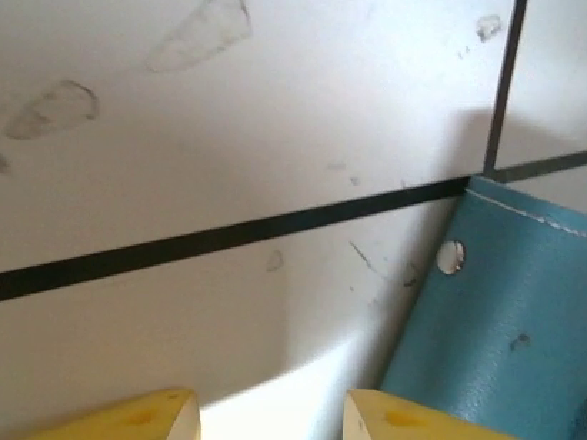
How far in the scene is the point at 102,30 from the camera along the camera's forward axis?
0.208ft

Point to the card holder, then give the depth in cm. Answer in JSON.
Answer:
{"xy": [536, 322], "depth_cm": 9.9}

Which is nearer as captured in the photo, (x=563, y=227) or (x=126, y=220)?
(x=126, y=220)

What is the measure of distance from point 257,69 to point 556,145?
0.08m

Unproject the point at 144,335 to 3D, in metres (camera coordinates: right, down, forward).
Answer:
(-0.022, 0.017, 0.082)

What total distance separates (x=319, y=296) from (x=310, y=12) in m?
0.05

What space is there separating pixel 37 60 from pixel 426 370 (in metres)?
0.08

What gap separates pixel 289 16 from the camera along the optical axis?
3.04 inches

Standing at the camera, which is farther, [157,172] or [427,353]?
[427,353]

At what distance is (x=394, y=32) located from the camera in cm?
9.0

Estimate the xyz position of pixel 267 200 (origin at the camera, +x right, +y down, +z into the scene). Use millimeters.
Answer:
(-4, -3, 87)

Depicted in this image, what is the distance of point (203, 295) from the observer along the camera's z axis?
0.09 m

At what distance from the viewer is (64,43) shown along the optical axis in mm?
61

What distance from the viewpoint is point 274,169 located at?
0.280ft

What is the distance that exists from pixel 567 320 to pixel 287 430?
5.4cm

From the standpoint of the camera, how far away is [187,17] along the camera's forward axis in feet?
0.23

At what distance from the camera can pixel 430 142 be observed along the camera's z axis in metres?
0.10

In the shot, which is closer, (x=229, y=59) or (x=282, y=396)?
(x=229, y=59)
